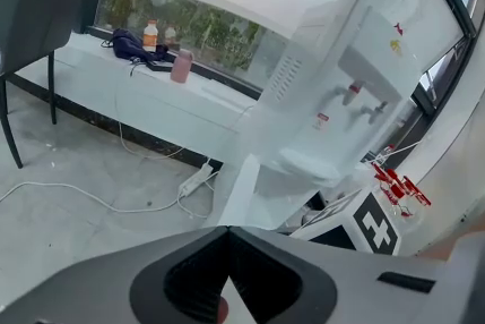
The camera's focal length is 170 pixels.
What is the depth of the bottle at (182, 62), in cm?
70.4
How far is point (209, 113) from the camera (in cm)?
72.7
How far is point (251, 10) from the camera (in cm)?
78.0
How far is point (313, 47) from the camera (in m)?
0.351
